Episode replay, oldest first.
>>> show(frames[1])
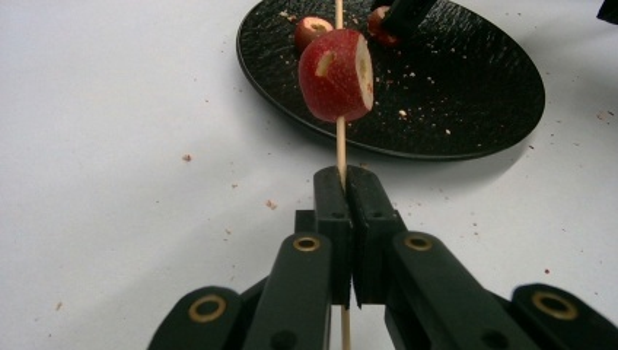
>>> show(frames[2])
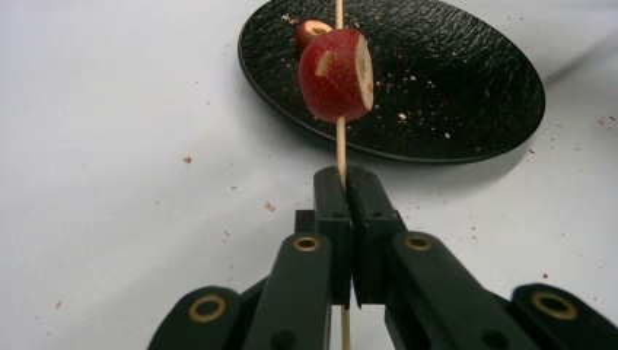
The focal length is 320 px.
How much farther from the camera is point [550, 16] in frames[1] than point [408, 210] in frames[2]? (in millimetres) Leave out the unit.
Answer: 162
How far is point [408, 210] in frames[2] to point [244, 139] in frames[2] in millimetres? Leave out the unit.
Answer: 101
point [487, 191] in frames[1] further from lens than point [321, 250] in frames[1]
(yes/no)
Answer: yes
